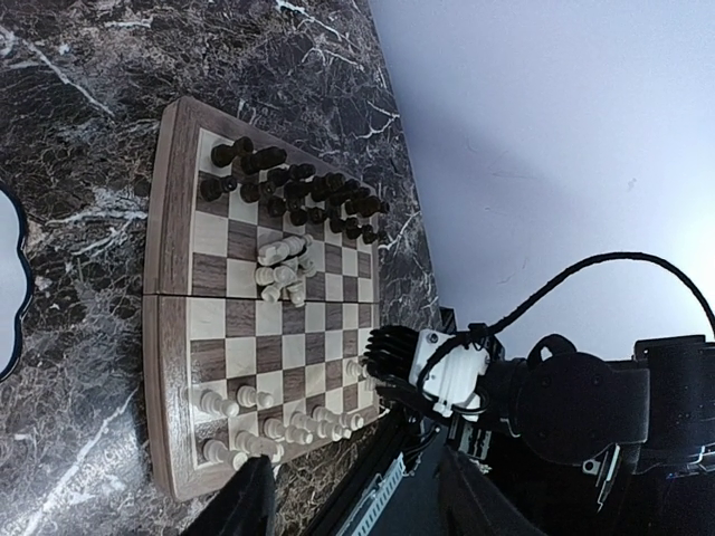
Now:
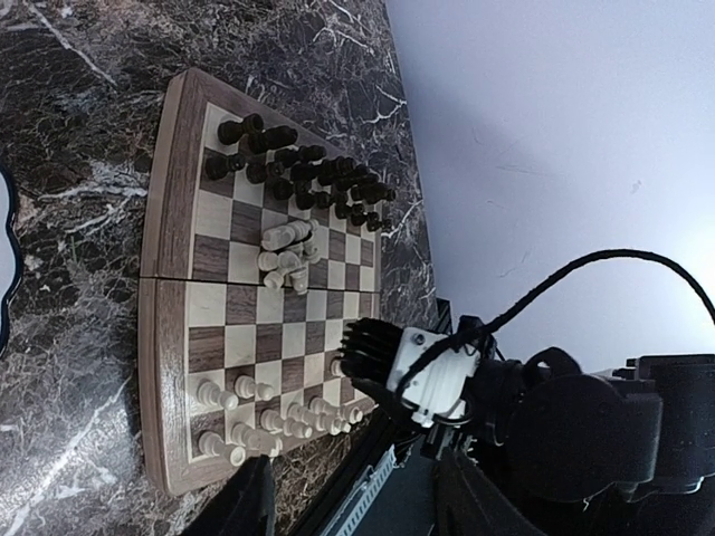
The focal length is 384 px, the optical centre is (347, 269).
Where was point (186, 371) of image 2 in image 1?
[189, 382]
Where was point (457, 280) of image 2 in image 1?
[459, 289]
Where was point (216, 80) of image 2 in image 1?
[207, 107]
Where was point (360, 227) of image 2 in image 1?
[356, 240]
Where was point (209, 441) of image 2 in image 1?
[213, 448]
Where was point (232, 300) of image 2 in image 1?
[232, 314]
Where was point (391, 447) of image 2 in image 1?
[400, 455]
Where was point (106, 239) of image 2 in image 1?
[110, 260]
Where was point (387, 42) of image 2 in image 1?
[376, 58]
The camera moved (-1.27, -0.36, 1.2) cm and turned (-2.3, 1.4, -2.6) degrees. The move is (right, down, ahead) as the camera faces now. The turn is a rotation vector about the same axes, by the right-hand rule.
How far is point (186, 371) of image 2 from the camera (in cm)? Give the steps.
Match in image 1: (189, 382)
Lens distortion: too large to triangulate
Depth by eye ≈ 22.1 cm
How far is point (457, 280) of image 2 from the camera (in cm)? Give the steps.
Match in image 1: (459, 289)
Lens distortion: small
Corrected for the turn = (459, 289) rotated by (2.3, -1.4, 2.6) degrees = (448, 278)
Parallax in x = 448 - 457 = -9 px, too small to triangulate
Depth by eye ≈ 76.8 cm
